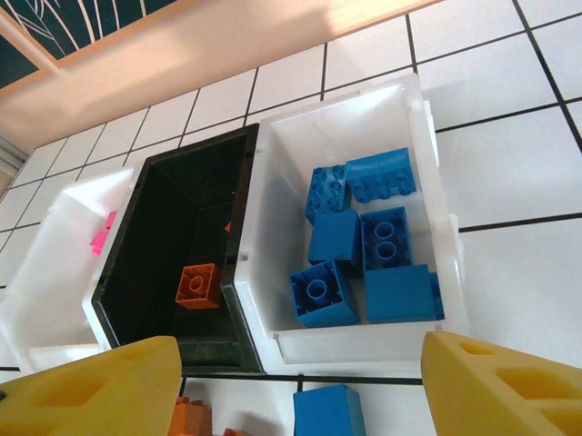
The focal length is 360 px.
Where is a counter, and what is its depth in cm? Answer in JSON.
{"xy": [528, 272], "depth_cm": 21.9}
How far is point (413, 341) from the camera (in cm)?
18.8
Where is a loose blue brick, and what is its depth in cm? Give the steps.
Location: (327, 409)
Endpoints: (294, 410), (361, 410)
Size in pixels = 361 - 294 = 67 px
True size ≈ 4.0 cm
Distance = focal length × true size / size in pixels = 360 × 4.0 / 67 = 21.5 cm
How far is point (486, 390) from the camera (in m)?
0.06
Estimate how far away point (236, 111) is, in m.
0.46
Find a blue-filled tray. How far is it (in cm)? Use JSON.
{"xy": [273, 236], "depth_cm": 24.4}
